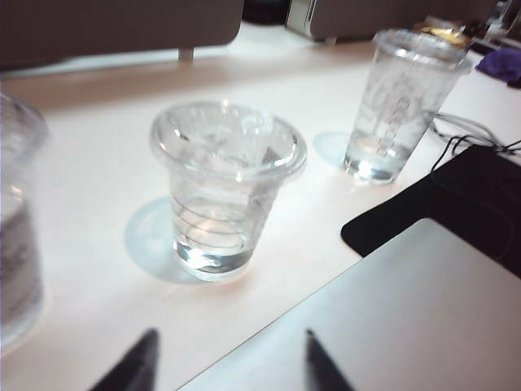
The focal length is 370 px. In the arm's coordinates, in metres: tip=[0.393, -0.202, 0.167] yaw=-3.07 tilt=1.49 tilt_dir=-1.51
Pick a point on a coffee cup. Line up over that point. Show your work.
Coffee cup: pixel (225, 187)
Spot straight below the gripper: below the image
Gap right in the image ≈ -0.013 m
Gap up in the image ≈ 0.116 m
Image right, in the arm's axes = (cos(yaw), sin(yaw)) = (cos(-3.07), sin(-3.07)) = (-0.997, -0.072)
Image up, in the arm's axes = (-sin(yaw), cos(yaw)) = (0.072, -0.997)
Move = gap right × image right + gap up × image up = -0.013 × (-0.997, -0.072) + 0.116 × (0.072, -0.997) = (0.021, -0.115) m
New position = tip + move = (0.393, -0.202) + (0.021, -0.115) = (0.414, -0.317) m
Distance to move = √(0.021² + (-0.115)²) = 0.117 m
Lined up to begin with (within 0.02 m)? 0.117 ≥ 0.02, so no
